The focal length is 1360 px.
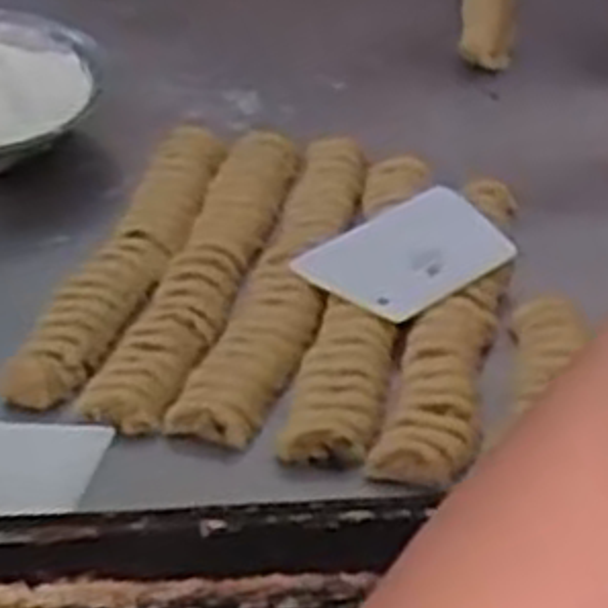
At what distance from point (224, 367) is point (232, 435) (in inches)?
1.83

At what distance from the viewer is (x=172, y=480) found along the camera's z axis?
0.77 meters

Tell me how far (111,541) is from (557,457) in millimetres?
246

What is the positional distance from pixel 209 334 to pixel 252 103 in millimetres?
287

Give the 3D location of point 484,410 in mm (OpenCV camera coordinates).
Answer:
(103, 61, 778)

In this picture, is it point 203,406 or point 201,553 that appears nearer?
point 201,553

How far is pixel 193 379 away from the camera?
0.80 meters

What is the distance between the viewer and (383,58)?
3.596 feet

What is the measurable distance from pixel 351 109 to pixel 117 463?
0.39m

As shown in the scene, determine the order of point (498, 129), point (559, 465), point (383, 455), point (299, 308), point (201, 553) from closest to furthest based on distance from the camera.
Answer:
point (559, 465)
point (201, 553)
point (383, 455)
point (299, 308)
point (498, 129)

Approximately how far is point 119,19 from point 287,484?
50.8 centimetres

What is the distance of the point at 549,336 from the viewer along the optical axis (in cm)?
80.5

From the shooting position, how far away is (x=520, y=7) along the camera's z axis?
1.15m

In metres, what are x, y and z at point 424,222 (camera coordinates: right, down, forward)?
(0.080, -0.054, 0.902)

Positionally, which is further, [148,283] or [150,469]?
[148,283]

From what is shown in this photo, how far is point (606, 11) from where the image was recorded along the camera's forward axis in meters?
1.15

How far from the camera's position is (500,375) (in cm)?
80.3

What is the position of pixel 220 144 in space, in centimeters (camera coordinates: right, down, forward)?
(-6.2, -11.8, 101.2)

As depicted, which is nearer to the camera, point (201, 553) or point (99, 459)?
point (201, 553)

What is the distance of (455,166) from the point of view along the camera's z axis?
3.208 ft

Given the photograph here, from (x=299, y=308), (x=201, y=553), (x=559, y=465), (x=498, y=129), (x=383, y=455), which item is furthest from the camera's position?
(x=498, y=129)

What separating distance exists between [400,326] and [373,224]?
0.10m

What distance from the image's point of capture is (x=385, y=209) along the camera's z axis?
921 mm
